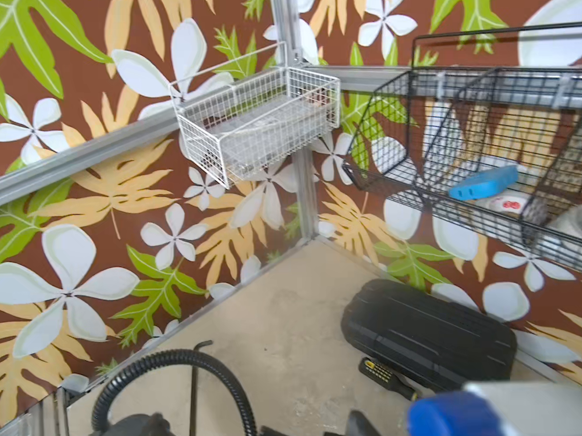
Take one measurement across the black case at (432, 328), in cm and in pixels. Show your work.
Actual size ~ 14.3 cm
Opposite edges: (413, 379), (443, 300)
Apparent size = sqrt((443 - 413)**2 + (379 - 300)**2) = 85 px
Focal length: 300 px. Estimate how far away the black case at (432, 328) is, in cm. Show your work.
Depth = focal length * actual size / apparent size = 300 * 14.3 / 85 = 50.5 cm
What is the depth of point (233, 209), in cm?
72.7
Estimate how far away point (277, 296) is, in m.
0.72
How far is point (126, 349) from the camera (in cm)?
72.2
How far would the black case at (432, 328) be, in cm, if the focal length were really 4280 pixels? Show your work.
Depth = focal length * actual size / apparent size = 4280 * 14.3 / 85 = 720.0 cm
